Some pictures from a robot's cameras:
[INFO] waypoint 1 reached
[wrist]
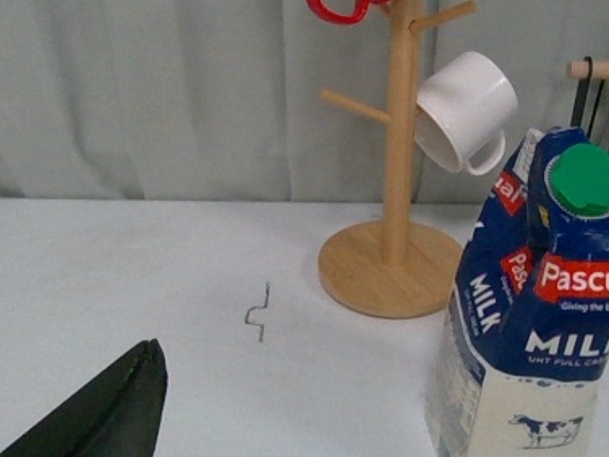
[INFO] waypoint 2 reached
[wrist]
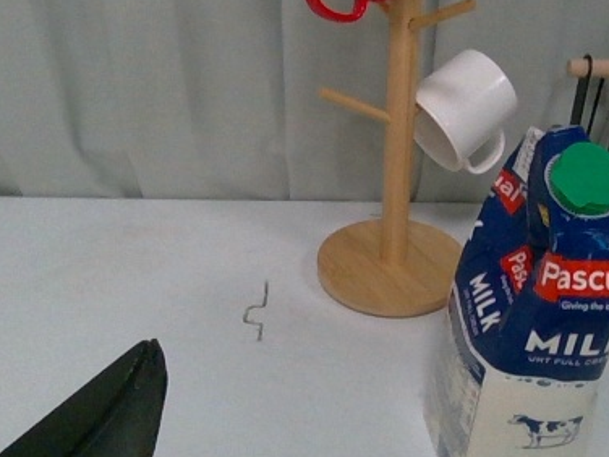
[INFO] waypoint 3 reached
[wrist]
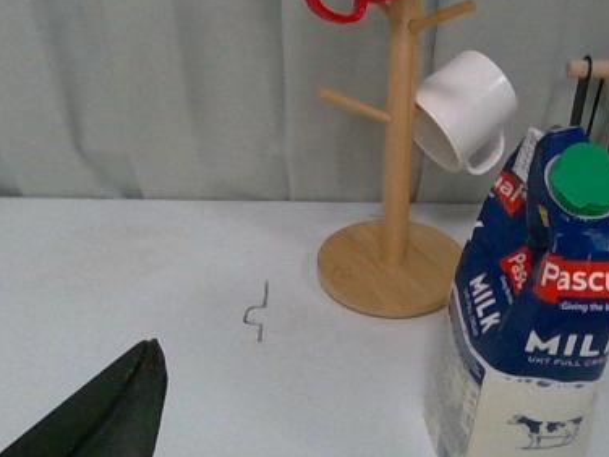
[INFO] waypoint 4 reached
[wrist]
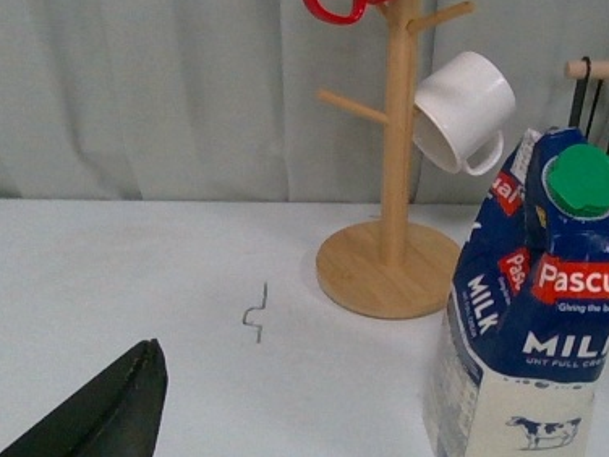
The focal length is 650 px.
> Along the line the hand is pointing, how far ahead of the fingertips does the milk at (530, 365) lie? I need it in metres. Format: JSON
{"result_m": 0.143}
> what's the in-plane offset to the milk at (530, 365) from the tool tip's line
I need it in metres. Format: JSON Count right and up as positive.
{"right_m": 0.069, "up_m": -0.139}
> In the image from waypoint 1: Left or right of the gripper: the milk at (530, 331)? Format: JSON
{"result": "right"}
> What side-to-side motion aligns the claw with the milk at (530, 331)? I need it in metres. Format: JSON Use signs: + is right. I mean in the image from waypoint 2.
{"right_m": 0.066}
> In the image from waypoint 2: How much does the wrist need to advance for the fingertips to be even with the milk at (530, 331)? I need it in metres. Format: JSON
{"result_m": 0.143}
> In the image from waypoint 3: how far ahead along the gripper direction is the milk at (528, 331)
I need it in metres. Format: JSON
{"result_m": 0.143}
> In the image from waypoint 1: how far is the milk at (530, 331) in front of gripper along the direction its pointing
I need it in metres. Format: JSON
{"result_m": 0.144}
